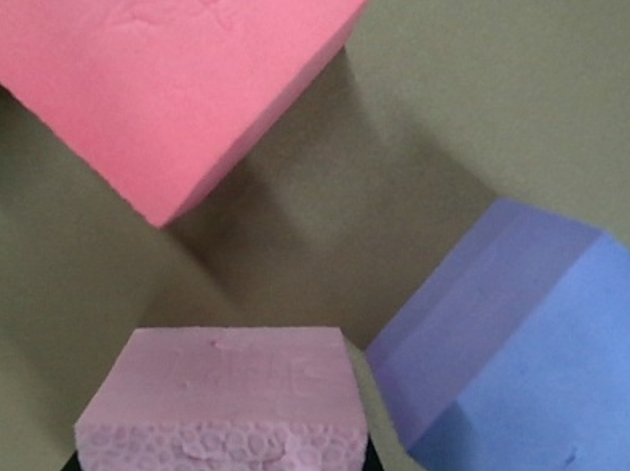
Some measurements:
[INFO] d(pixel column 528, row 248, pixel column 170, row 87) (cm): 8.8
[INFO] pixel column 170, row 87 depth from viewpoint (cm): 11.2
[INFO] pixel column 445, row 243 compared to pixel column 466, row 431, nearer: pixel column 466, row 431
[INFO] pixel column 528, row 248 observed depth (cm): 14.6
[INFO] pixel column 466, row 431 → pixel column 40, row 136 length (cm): 13.4
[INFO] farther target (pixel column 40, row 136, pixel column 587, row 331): pixel column 40, row 136
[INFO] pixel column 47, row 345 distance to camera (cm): 17.8
